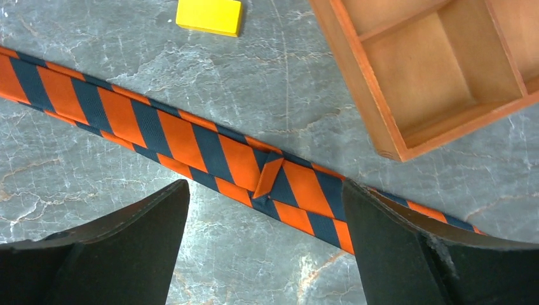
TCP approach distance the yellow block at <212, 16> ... 14.1 centimetres.
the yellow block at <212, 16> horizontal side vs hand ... Left.
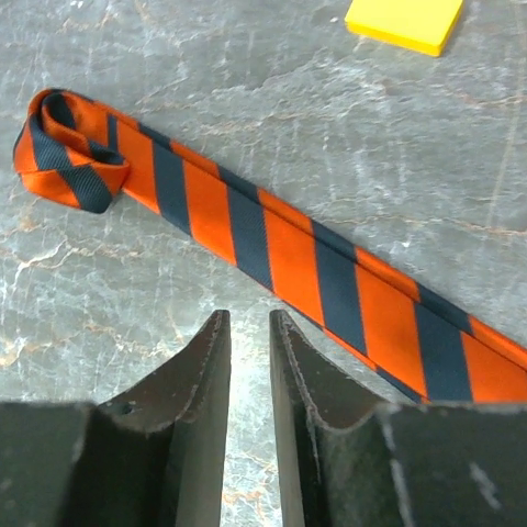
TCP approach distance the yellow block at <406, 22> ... 15.5 centimetres.
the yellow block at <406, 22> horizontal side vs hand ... Right.
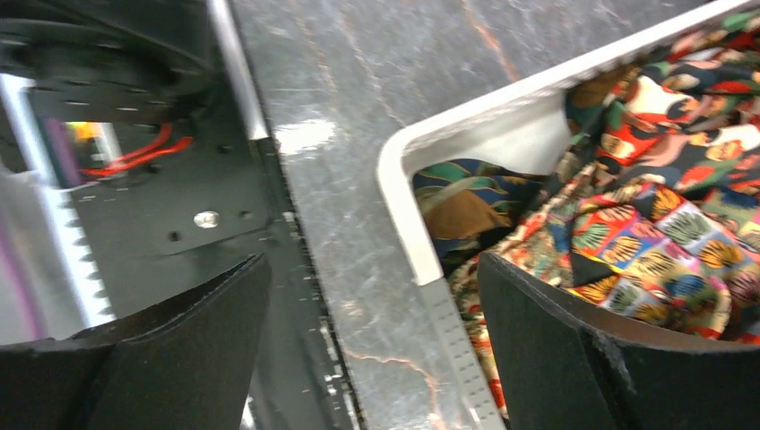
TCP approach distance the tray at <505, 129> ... 12.7 centimetres.
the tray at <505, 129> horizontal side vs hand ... Right.
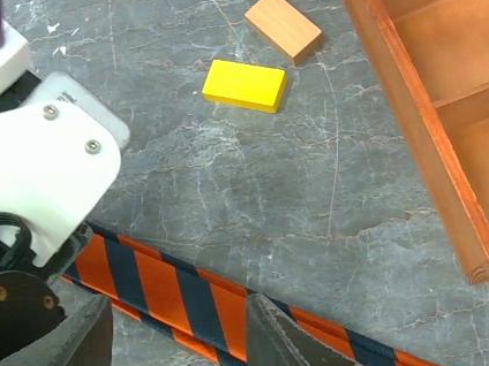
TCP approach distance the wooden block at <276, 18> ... 23.9 centimetres.
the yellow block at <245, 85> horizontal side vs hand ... Right.
